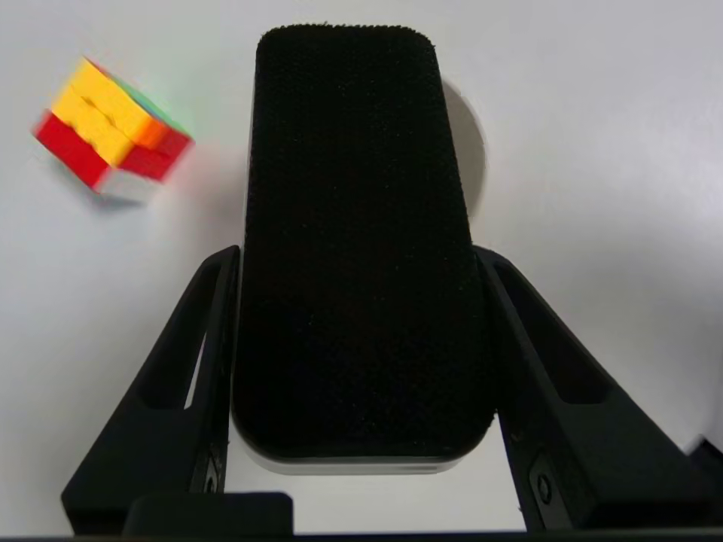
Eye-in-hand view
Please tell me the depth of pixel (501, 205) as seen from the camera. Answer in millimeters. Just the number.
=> 292
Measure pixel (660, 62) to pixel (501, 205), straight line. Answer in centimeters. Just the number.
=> 11.3
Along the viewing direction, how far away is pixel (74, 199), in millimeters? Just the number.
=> 328
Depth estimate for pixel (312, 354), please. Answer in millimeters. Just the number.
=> 91
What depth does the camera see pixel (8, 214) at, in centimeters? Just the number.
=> 33.5
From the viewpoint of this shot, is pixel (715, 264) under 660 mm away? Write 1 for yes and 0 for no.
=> 1
